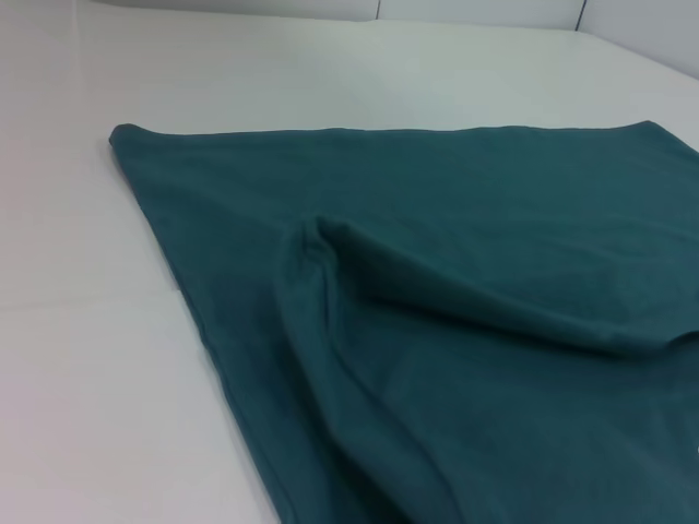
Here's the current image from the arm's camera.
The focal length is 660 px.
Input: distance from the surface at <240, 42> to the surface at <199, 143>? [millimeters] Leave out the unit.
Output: 297
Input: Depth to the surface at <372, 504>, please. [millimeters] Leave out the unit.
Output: 239
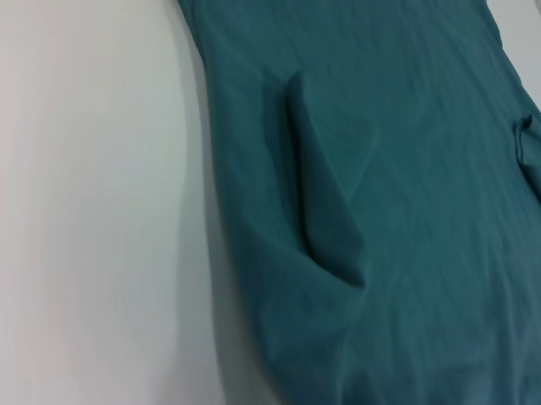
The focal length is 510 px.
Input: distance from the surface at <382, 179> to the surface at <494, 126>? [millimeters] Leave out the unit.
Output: 235
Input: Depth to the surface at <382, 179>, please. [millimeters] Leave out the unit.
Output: 313
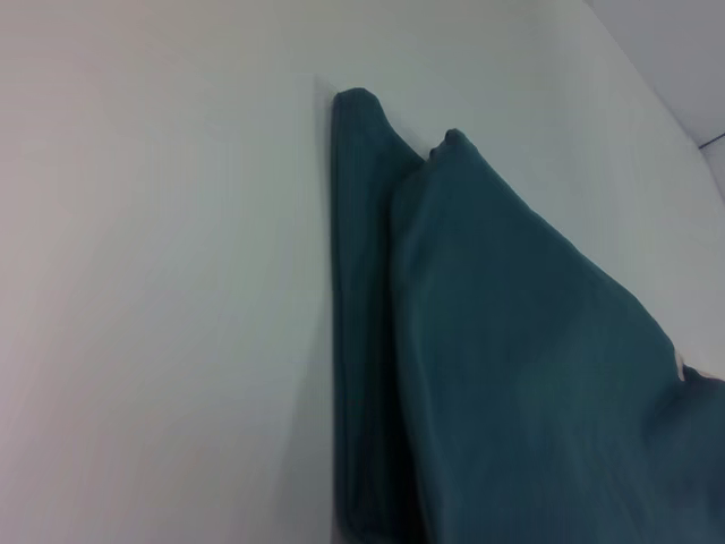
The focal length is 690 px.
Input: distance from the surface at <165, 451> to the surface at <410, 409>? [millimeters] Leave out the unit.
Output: 101
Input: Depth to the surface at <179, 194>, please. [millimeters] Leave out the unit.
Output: 214
